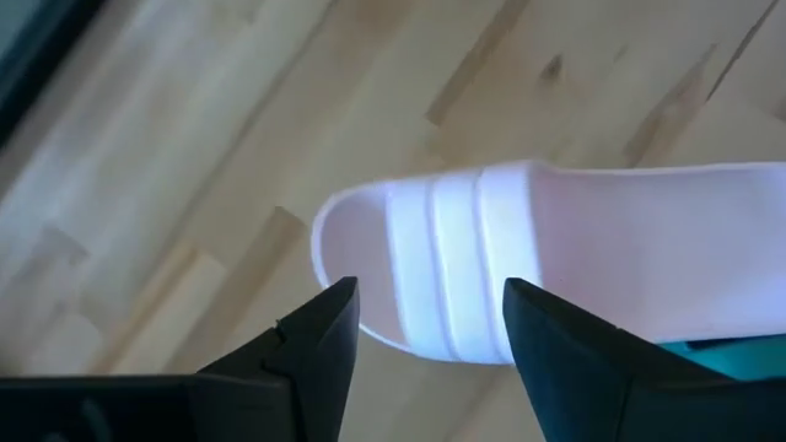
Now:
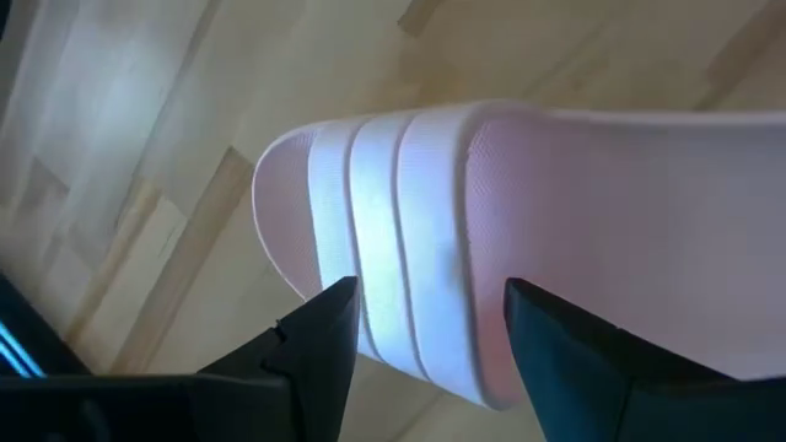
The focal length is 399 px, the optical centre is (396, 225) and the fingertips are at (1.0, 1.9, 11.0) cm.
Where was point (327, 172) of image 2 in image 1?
[411, 213]
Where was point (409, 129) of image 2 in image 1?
[483, 177]
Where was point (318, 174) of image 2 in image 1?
[402, 215]
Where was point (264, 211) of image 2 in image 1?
[329, 253]
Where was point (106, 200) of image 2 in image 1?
[131, 265]
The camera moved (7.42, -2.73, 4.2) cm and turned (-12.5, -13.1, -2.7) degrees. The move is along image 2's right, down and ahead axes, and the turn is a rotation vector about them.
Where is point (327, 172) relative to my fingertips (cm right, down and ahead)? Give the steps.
Same point in image 1: (411, 213)
Lens distortion: small
With the camera's turn undone = (411, 213) rotated by (12.5, 13.1, 2.7) degrees = (510, 124)
Disparity in x = 510 − 327 = 183 px
Pixels from centre = 510 − 396 = 114 px
Depth = (focal length × move right − pixels from centre × move ahead) ÷ disparity = (399 × 7.42 − 114 × 4.2) ÷ 183 = (2960.58 − 478.8) ÷ 183 = 2481.78 ÷ 183 = 13.6 cm
Right of the camera = (x − centre x) × depth ÷ focal length = (327 − 396) × 13.6 ÷ 399 = -2.4 cm
Down from the camera = (y − centre y) × depth ÷ focal length = (172 − 225) × 13.6 ÷ 399 = -1.8 cm
Offset = (right, down, depth) − fingertips = (-2.4, -1.8, 13.6) − (1.0, 1.9, 11.0) = (-3.4, -3.7, 2.6) cm
Between the fingers? no
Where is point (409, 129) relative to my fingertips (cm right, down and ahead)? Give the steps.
Same point in image 1: (483, 177)
Lens distortion: small
With the camera's turn undone = (483, 177) rotated by (12.5, 13.1, 2.7) degrees = (598, 83)
Disparity in x = 598 − 409 = 189 px
Pixels from centre = 598 − 396 = 202 px
Depth = (focal length × move right − pixels from centre × move ahead) ÷ disparity = (399 × 7.42 − 202 × 4.2) ÷ 189 = (2960.58 − 848.4) ÷ 189 = 2112.18 ÷ 189 = 11.2 cm
Right of the camera = (x − centre x) × depth ÷ focal length = (409 − 396) × 11.2 ÷ 399 = 0.4 cm
Down from the camera = (y − centre y) × depth ÷ focal length = (129 − 225) × 11.2 ÷ 399 = -2.7 cm
Offset = (right, down, depth) − fingertips = (0.4, -2.7, 11.2) − (1.0, 1.9, 11.0) = (-0.6, -4.6, 0.2) cm
Between the fingers? no
